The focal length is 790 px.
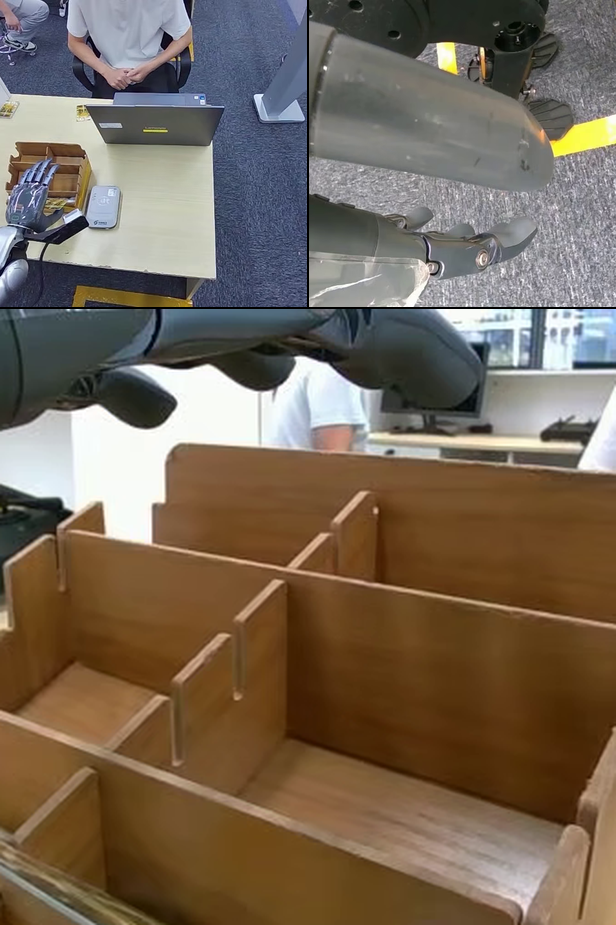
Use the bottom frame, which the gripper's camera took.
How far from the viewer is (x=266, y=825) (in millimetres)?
135

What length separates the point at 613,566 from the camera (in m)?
0.20

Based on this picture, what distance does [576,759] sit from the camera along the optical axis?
17.7cm

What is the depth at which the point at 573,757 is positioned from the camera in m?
0.18

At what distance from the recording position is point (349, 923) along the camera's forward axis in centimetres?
13.1
